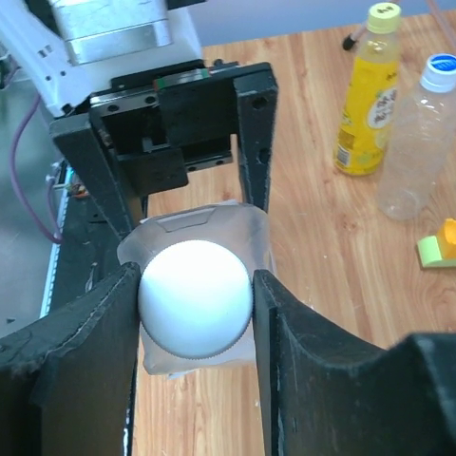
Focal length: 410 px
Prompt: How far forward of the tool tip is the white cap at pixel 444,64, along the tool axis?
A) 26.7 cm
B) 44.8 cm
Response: A) 26.7 cm

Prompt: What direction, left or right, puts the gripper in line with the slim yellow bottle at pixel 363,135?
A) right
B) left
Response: A) right

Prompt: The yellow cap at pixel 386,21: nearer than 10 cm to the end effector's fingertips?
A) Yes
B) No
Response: B) No

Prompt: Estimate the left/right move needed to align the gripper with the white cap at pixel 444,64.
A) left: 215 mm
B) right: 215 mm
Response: B) right: 215 mm

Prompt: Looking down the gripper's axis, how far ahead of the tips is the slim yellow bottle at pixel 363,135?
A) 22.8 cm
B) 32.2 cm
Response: B) 32.2 cm

